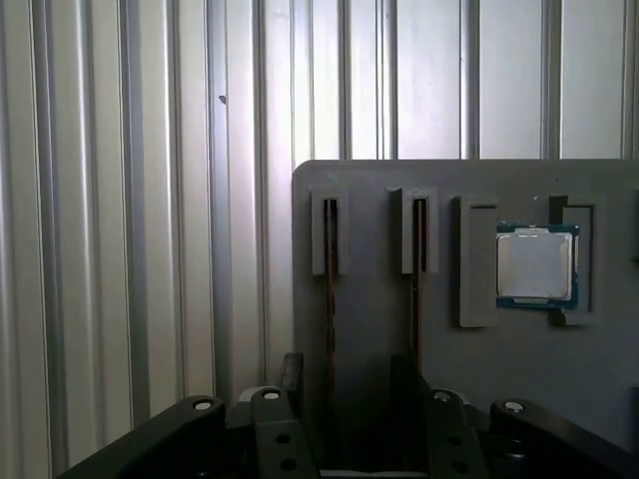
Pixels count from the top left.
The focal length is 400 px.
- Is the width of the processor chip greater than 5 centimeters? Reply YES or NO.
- NO
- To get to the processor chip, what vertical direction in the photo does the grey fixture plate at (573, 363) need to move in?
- up
